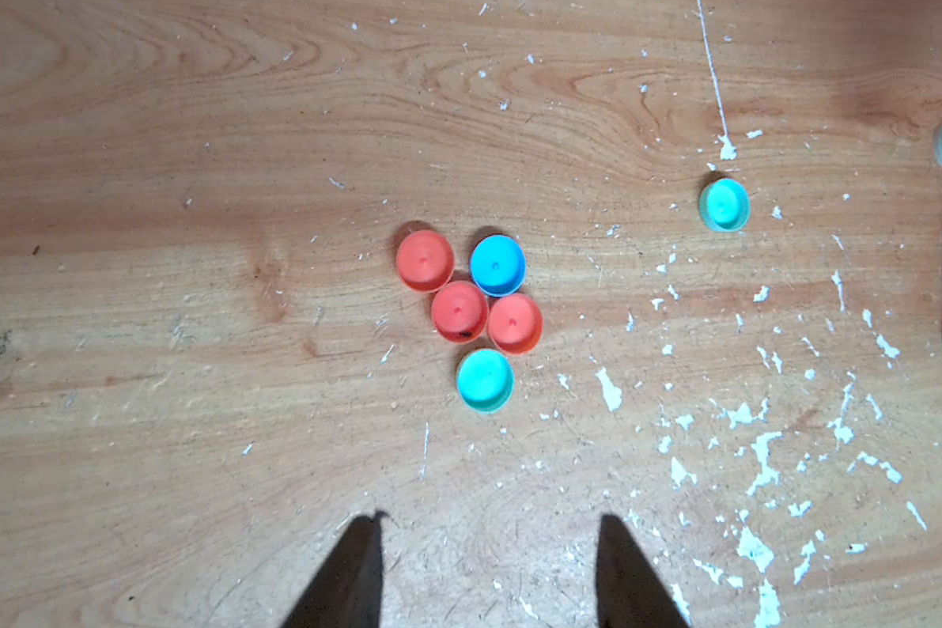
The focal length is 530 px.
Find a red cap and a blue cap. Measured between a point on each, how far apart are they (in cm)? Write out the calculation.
Red cap: at (513, 313), depth: about 25.1 cm
Blue cap: at (498, 264), depth: about 25.1 cm
Difference across the image: about 2.3 cm
Depth difference = 25.1 - 25.1 = 0.0 cm
Distance = sqrt(difference across the image^2 + depth difference^2) = sqrt(2.3^2 + 0.0^2) = 2.3 cm
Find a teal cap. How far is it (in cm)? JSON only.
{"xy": [724, 198], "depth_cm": 28.5}
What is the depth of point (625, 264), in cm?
27.0
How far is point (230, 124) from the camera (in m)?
0.233
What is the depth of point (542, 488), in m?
0.249
